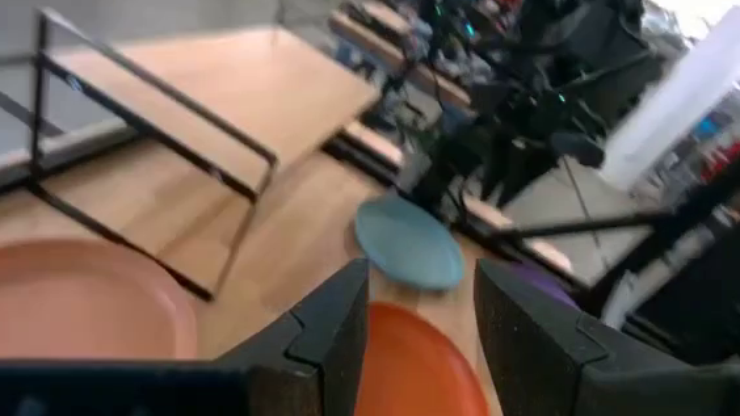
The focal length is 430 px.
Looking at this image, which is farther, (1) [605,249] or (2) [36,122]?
(1) [605,249]

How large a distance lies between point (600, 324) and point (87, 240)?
1.376 ft

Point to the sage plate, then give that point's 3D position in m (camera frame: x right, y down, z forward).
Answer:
[411,243], at (0.065, 0.055, 0.663)

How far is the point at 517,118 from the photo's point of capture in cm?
45.4

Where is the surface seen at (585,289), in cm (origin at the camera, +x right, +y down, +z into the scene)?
(41.8, 15.7, 80.2)

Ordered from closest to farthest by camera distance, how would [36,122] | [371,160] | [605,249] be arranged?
1. [36,122]
2. [371,160]
3. [605,249]

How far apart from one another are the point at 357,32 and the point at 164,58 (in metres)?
1.505

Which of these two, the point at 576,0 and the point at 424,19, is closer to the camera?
the point at 576,0

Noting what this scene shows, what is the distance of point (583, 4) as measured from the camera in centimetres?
41.2

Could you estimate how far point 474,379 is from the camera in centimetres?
46.3

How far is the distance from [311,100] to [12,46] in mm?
2197

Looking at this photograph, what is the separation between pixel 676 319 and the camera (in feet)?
3.236

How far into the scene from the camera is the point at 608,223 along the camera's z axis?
729mm

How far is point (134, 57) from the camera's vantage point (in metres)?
0.397

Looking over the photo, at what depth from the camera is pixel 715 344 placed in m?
0.746

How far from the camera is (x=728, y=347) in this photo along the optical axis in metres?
0.734

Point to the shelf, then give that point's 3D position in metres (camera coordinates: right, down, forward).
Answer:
(217, 89), at (-0.151, -0.118, 0.427)

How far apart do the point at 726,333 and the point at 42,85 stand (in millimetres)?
1044

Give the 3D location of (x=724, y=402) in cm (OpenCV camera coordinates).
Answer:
(3.2, 1.7, 3.6)
